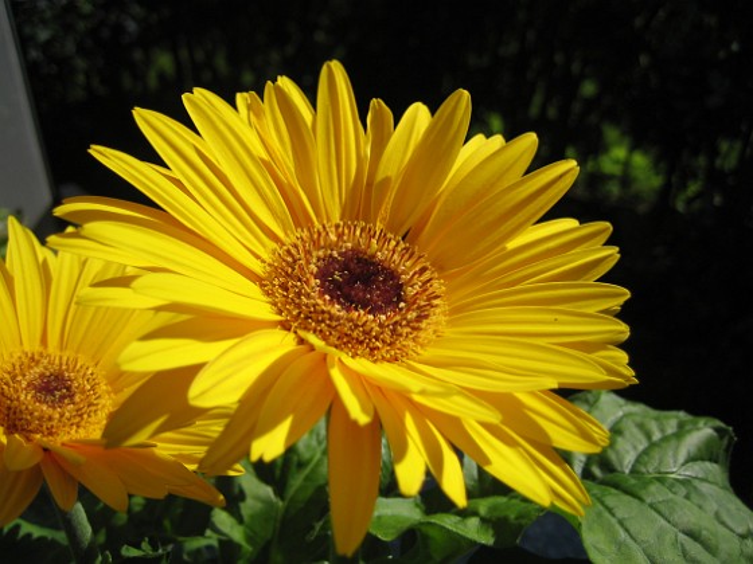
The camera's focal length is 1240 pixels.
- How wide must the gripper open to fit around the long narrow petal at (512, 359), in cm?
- about 0.8 cm
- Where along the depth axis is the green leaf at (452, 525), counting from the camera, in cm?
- about 22.0 cm
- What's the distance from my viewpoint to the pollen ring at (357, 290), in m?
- about 0.241 m
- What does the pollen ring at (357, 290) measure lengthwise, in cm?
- about 3.5 cm
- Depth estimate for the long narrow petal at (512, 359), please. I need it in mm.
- about 200 mm
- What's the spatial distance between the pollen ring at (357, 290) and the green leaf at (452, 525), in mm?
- about 49 mm
